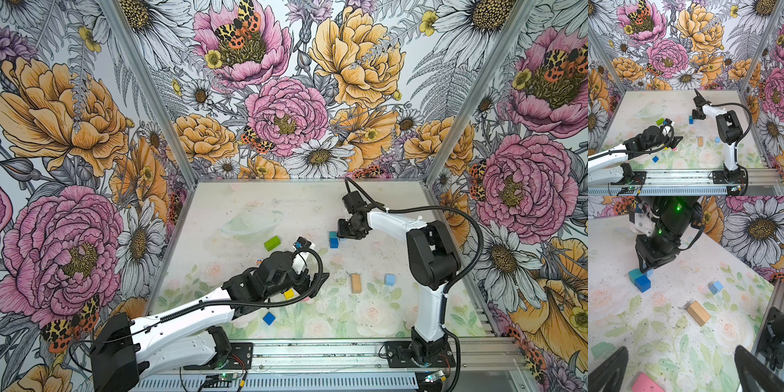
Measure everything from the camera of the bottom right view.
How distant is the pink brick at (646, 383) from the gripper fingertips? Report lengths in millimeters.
172 mm
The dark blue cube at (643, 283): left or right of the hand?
left
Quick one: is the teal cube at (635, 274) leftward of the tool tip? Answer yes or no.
yes
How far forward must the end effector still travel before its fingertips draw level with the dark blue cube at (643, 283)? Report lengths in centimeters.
22.0 cm
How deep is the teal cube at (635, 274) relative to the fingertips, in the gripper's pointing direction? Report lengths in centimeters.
23.8 cm
